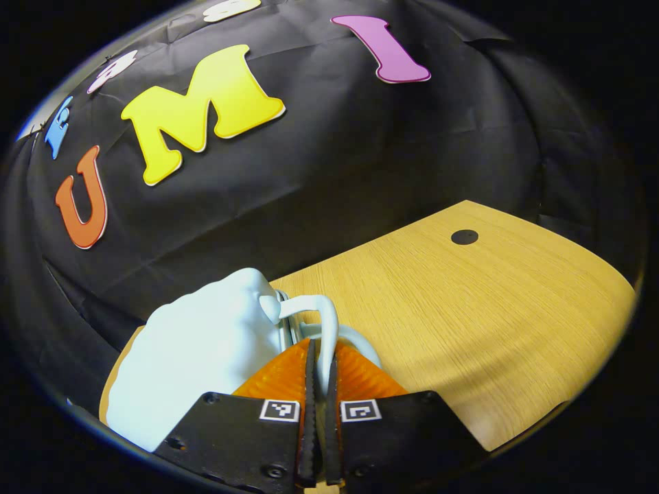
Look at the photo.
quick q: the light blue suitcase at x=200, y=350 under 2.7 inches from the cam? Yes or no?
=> no
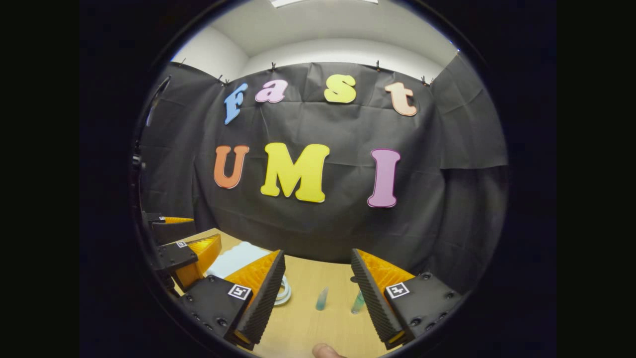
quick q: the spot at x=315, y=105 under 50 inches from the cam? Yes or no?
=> yes
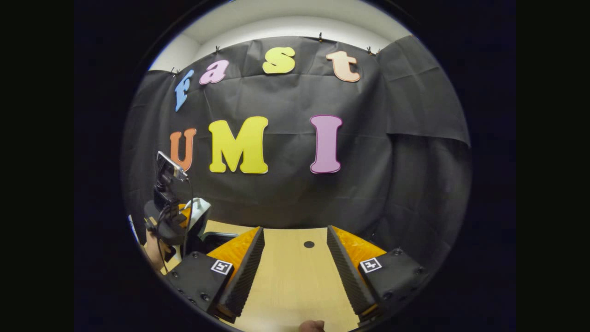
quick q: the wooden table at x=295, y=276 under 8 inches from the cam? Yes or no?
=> no
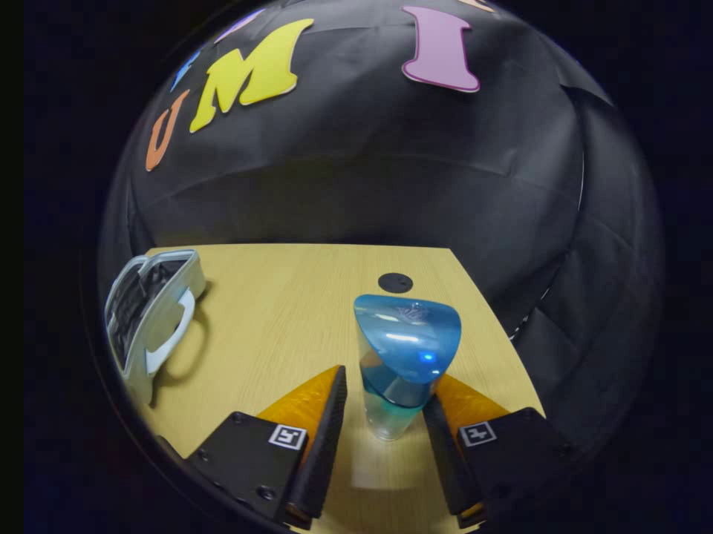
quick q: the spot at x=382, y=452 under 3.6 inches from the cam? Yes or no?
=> no
